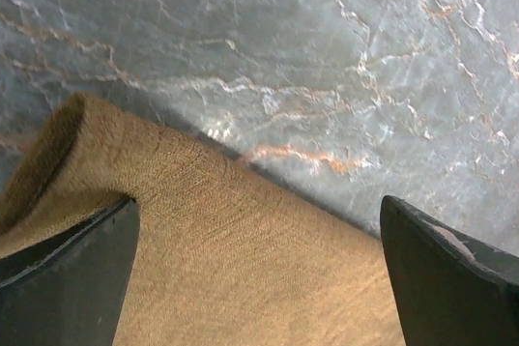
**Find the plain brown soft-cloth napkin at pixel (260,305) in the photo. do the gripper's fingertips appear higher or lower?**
Higher

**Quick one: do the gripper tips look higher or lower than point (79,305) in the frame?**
Higher

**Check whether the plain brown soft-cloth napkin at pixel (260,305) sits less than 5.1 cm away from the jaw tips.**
No

